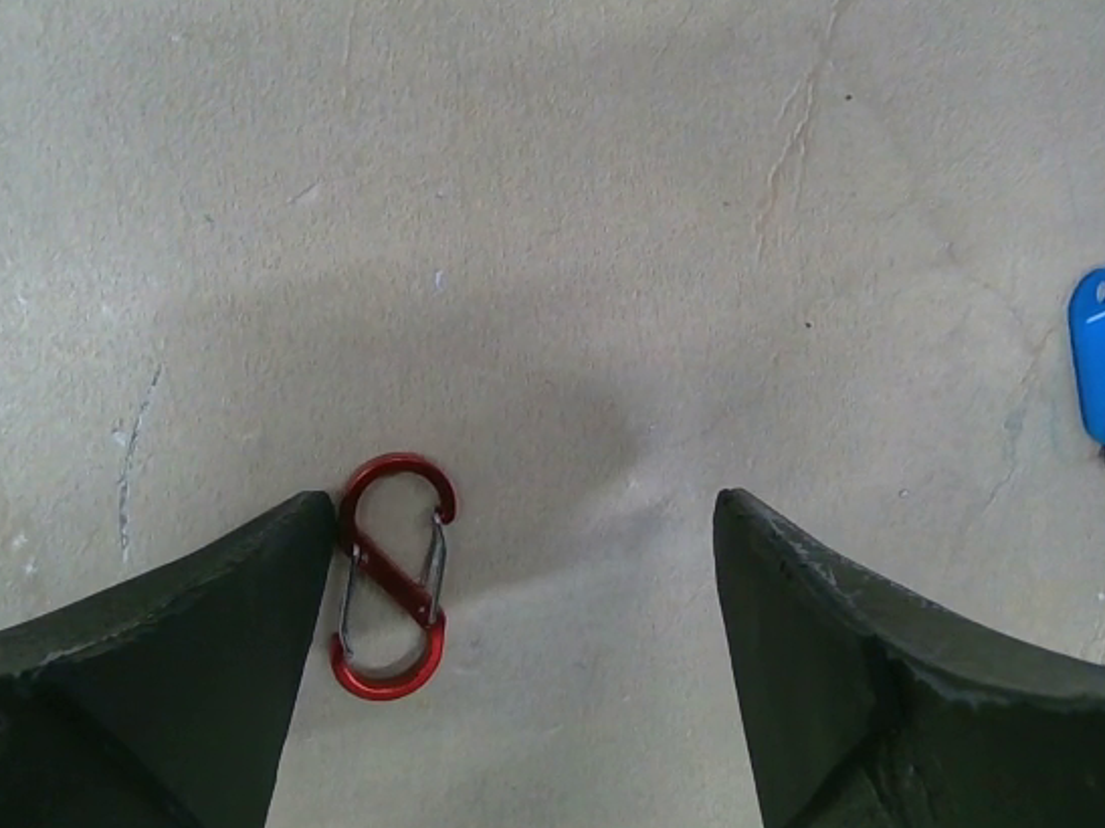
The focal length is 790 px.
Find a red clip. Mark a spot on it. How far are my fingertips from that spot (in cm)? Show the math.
Where the fingertips would meet: at (520, 508), depth ~ 14.8 cm
Red clip: at (417, 596), depth ~ 16.0 cm
Ahead = object depth - fingertip depth = 16.0 - 14.8 = 1.2 cm
Right of the fingertips ~ -2.2 cm
Down from the fingertips ~ 2.0 cm
Straight-line distance = sqrt(ahead**2 + right**2 + down**2) = sqrt(1.2**2 + (-2.2)**2 + 2.0**2) = 3.2 cm
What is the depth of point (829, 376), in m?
0.18
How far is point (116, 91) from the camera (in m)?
0.13
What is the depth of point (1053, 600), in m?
0.21
